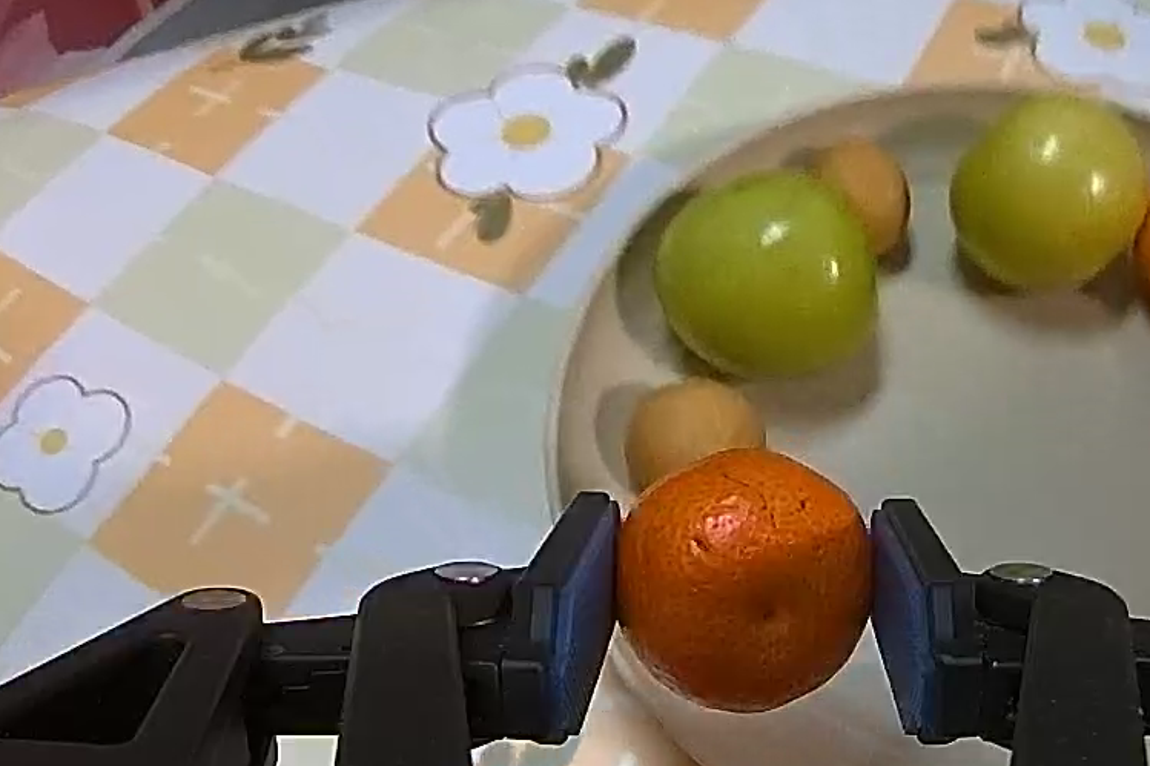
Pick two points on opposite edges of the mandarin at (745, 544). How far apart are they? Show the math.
Actual size ≈ 3.5 cm
Opposite edges: (745, 449), (745, 713)
Size in pixels = 713 − 449 = 264 px
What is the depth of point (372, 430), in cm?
25.7
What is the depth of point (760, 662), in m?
0.136
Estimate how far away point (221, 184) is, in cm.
31.0
